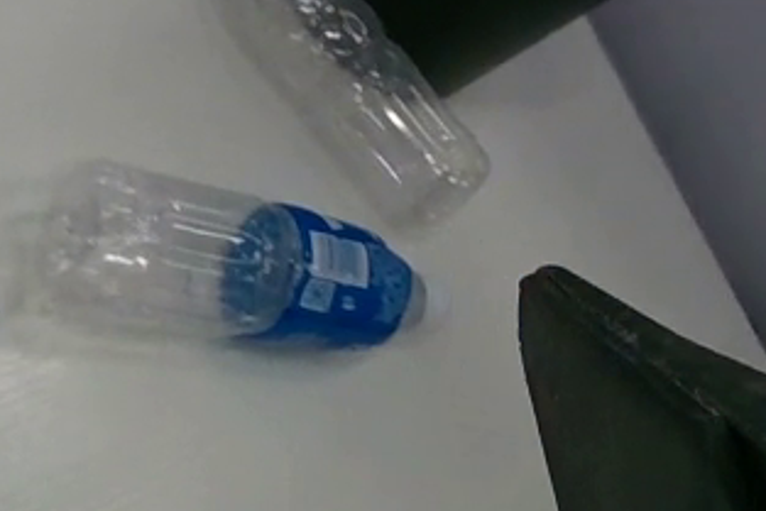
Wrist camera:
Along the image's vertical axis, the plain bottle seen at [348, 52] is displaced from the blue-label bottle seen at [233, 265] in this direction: up.
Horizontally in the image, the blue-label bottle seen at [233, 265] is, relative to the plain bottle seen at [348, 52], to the left.
